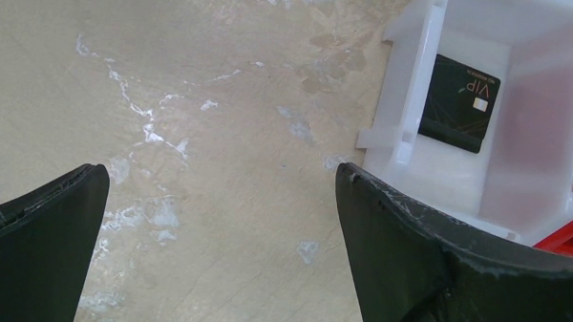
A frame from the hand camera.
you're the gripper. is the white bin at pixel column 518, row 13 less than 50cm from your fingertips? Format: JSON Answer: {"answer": true}
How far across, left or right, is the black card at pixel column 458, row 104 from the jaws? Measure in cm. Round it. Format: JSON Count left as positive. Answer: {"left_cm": -18}
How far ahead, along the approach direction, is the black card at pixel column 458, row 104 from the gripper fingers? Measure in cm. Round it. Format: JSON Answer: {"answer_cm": 14}
